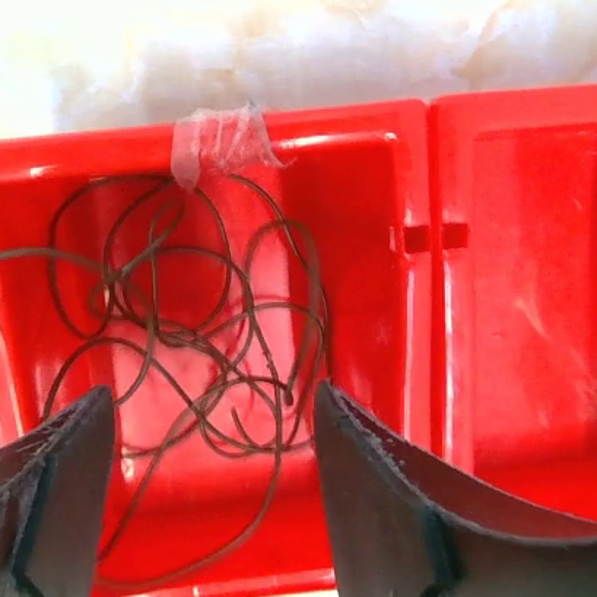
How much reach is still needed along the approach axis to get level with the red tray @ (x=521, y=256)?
8.8cm
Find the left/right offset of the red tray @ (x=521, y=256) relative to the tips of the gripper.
12.3cm right
